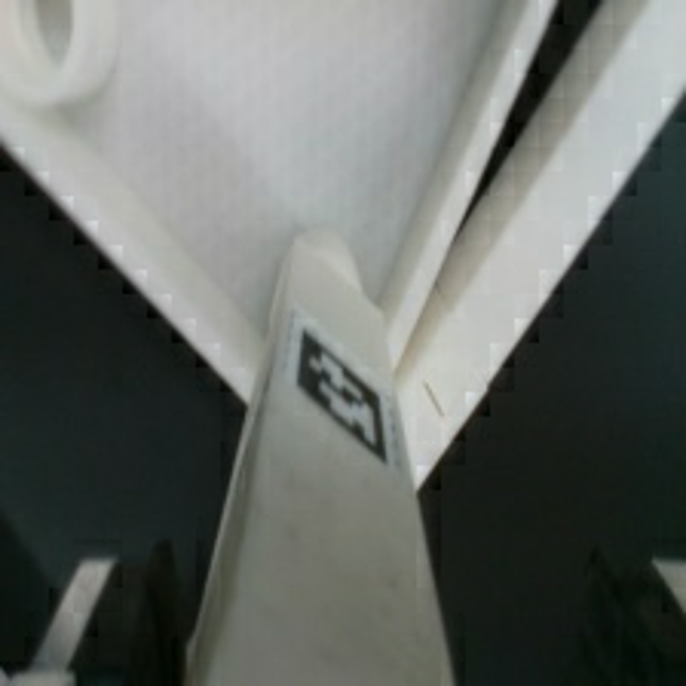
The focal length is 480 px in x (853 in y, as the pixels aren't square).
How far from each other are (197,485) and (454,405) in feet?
0.351

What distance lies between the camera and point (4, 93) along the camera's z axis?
5.90 inches

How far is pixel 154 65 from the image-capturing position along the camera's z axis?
0.170m

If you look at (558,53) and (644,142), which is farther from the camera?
(558,53)

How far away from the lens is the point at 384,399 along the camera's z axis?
0.118 meters

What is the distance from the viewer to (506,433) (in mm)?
205

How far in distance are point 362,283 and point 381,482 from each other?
0.098 m

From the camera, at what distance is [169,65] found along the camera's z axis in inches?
6.72

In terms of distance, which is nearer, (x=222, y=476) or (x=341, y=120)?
(x=341, y=120)

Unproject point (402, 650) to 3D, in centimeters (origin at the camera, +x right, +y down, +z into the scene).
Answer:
(0.8, 2.6, 7.0)

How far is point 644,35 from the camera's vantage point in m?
0.150

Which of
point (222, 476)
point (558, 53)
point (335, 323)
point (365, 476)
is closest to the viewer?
point (365, 476)

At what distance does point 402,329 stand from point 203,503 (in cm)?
9.7

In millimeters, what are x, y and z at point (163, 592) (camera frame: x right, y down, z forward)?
(-31, 24, 82)

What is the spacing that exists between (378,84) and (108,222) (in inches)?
3.73

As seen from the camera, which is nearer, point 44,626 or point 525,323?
point 525,323

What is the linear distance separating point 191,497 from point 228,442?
2.1 cm

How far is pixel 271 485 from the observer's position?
75mm

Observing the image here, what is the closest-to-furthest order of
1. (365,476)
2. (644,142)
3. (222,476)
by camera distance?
(365,476)
(644,142)
(222,476)

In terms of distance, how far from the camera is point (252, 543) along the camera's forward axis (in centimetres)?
6.7

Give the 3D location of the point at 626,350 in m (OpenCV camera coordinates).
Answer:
(0.115, 0.003, 0.201)

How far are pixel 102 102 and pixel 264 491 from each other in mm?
137

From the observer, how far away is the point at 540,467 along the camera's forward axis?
20.8 centimetres
